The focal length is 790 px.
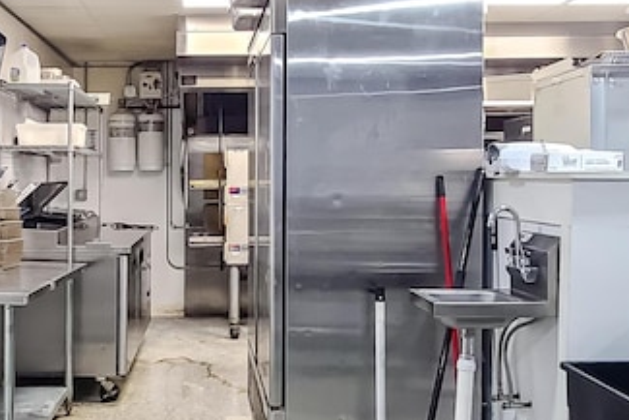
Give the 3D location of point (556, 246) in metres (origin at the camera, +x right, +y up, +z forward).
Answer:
(0.78, -0.12, 2.67)

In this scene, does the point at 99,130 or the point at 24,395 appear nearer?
the point at 24,395

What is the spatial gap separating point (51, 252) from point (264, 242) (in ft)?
6.49

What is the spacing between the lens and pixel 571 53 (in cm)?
697

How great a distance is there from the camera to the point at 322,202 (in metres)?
3.17

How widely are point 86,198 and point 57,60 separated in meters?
1.37

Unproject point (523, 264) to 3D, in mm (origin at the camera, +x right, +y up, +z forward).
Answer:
(733, -196, 2886)

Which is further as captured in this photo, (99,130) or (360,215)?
(99,130)

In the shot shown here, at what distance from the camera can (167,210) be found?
27.1 ft

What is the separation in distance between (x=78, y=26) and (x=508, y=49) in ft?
11.8

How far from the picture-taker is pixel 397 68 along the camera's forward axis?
3.22 meters

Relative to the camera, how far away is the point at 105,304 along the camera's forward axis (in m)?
4.96

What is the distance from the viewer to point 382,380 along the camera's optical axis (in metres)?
3.11

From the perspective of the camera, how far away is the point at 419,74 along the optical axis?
3.24m

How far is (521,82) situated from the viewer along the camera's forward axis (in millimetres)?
7119

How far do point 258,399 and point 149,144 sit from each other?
4.88 metres

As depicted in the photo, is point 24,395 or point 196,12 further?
point 196,12

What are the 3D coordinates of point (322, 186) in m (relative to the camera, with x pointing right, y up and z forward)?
(0.03, 0.09, 3.17)

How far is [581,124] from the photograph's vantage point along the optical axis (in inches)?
187

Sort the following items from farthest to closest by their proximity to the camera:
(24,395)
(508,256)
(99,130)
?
(99,130) → (24,395) → (508,256)

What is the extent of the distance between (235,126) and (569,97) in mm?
3795

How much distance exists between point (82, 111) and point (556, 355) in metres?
5.71

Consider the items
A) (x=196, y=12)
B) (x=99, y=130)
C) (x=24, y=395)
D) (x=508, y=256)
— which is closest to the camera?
(x=508, y=256)
